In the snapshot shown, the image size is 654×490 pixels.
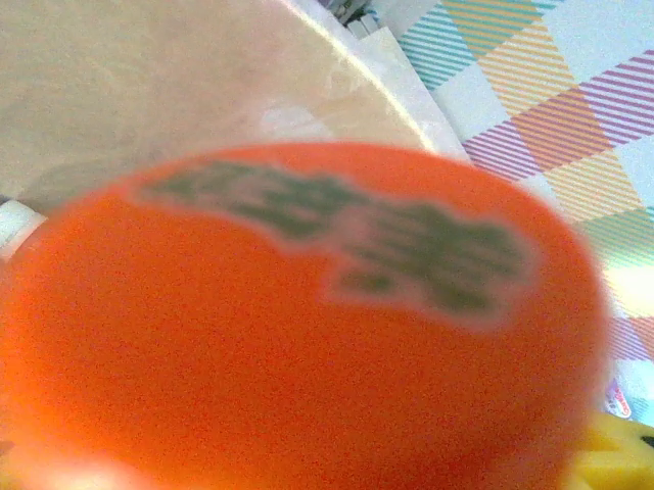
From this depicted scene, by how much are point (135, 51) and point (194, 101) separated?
0.024 m

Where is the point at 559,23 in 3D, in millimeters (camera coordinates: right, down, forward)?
(261, -244, 434)

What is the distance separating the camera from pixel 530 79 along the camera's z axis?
486mm

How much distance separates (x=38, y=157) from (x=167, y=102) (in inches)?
3.10

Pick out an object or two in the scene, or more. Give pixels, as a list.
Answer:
- blurred orange-labelled bottle (308,338)

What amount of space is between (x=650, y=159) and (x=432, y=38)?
301 mm

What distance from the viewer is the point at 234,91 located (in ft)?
0.433

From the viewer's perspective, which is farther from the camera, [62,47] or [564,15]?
[564,15]

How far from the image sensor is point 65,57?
121mm

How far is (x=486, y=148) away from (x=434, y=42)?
0.165 meters

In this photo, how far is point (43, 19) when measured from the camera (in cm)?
10.7

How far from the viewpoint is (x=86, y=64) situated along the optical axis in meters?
0.124

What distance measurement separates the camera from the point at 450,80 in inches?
21.75

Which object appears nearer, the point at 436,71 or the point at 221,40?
the point at 221,40

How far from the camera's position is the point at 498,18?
47.0 cm

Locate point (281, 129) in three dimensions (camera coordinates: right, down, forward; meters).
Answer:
(-0.014, -0.041, 0.141)

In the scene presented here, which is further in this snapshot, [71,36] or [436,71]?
[436,71]

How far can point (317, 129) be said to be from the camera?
134mm
